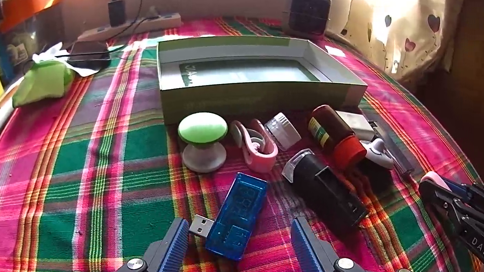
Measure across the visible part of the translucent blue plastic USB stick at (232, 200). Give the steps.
True span ≈ 5.1 cm
Endpoints: (212, 251), (243, 173)
Span in the image = √((243 − 212)² + (251 − 173)²) = 84 px
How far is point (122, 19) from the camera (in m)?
0.371
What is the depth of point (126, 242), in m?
0.116
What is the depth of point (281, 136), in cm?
16.2
